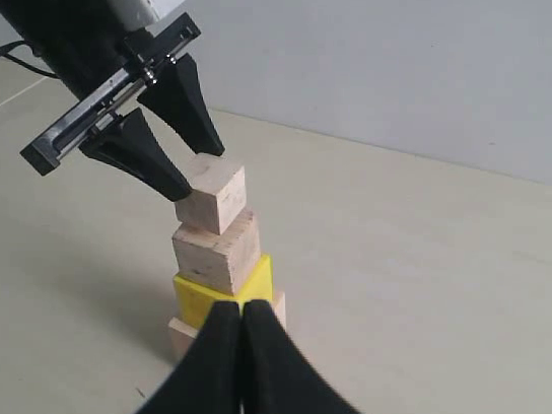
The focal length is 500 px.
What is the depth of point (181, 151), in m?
0.774
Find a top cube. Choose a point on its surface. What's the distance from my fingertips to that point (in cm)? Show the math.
Where the fingertips would meet: at (241, 337), depth: about 12.0 cm
Top cube: at (213, 195), depth: about 34.3 cm
Ahead = object depth - fingertip depth = 34.3 - 12.0 = 22.3 cm
Right of the fingertips: about -1.7 cm
Down from the fingertips: about -3.5 cm
Total distance = sqrt(ahead^2 + right^2 + down^2) = sqrt(22.3^2 + (-1.7)^2 + (-3.5)^2) = 22.6 cm
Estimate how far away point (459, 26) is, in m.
0.581
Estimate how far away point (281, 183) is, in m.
0.704
